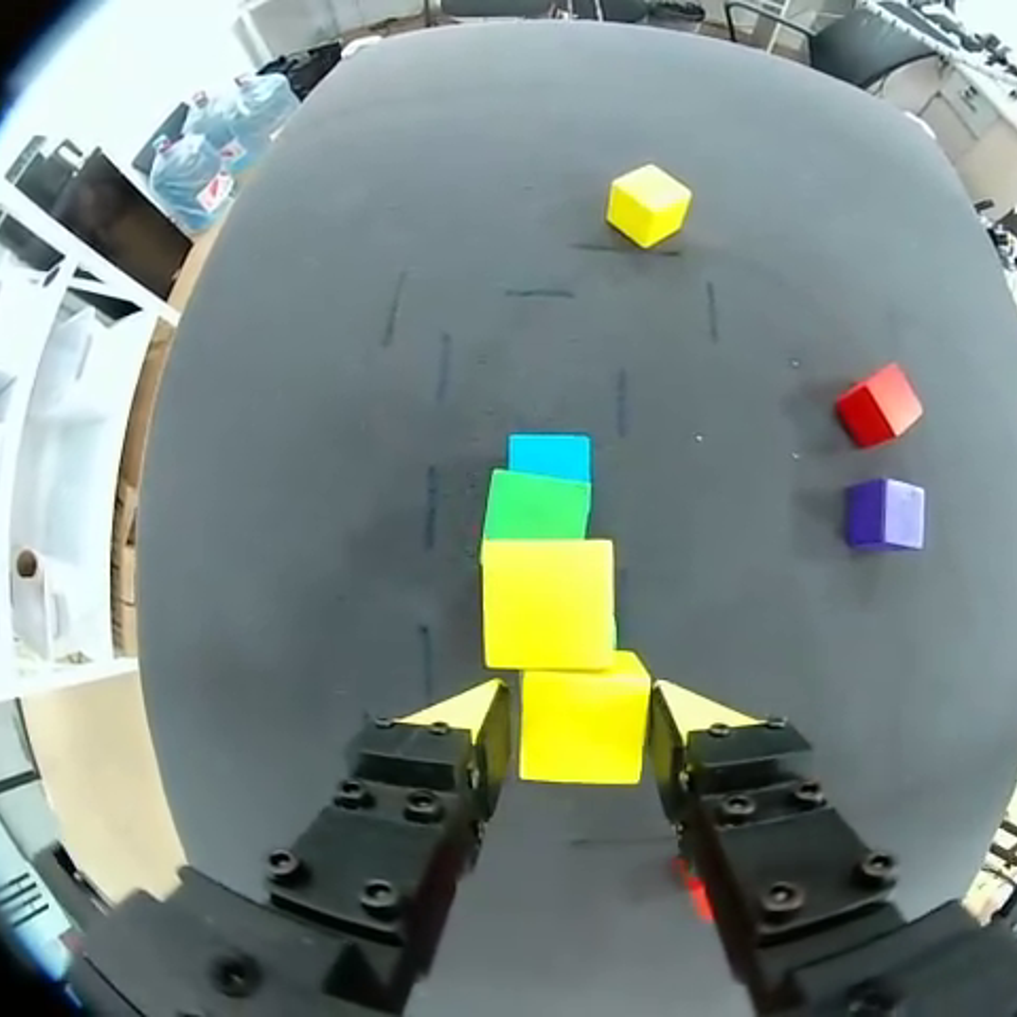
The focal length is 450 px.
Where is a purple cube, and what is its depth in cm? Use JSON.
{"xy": [884, 509], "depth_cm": 16.8}
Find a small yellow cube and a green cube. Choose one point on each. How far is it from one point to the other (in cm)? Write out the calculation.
Small yellow cube: at (545, 587), depth ~ 10.2 cm
Green cube: at (530, 507), depth ~ 13.2 cm
Gap across the image ~ 2.0 cm
Depth gap = 13.2 - 10.2 = 3.0 cm
Total distance = sqrt(gap across the image**2 + depth gap**2) = sqrt(2.0**2 + 3.0**2) = 3.6 cm
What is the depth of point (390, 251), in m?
0.201
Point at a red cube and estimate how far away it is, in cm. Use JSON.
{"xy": [880, 407], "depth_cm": 17.1}
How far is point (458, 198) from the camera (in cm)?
20.6
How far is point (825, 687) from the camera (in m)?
0.189
